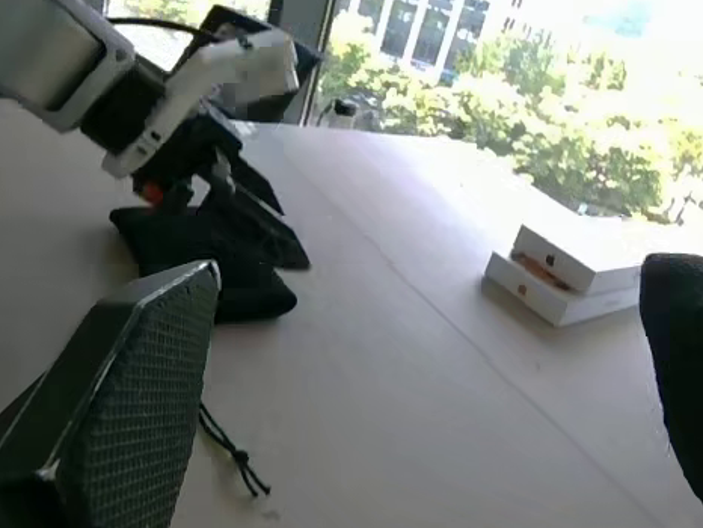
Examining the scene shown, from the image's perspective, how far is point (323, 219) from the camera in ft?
1.914

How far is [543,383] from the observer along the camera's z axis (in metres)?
0.429

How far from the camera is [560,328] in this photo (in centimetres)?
50.4

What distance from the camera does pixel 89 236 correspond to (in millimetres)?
421

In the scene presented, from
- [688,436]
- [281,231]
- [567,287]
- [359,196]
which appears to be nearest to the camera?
[688,436]

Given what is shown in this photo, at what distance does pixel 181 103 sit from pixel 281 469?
0.638ft

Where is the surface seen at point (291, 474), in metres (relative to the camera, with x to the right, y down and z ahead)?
(-0.029, 0.104, 0.300)

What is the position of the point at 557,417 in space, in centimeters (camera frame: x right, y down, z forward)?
(13.8, 10.2, 39.8)

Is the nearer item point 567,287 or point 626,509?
point 626,509

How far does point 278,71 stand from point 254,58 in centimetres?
1.7

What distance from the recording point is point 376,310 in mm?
458

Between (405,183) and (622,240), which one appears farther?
(405,183)

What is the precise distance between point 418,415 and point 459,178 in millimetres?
489

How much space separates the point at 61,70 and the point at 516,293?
0.393 m

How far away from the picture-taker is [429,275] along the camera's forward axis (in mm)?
533

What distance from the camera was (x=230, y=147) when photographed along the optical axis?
13.74 inches

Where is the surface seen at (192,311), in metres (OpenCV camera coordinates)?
(-0.024, 0.007, 0.091)

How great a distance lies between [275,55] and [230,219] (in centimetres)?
10.1

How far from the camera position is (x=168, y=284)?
0.085 metres

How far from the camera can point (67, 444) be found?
0.059 metres

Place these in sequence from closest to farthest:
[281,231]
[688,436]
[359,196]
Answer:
[688,436]
[281,231]
[359,196]

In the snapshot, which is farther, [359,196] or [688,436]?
[359,196]

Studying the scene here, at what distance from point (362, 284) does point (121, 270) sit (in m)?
0.187
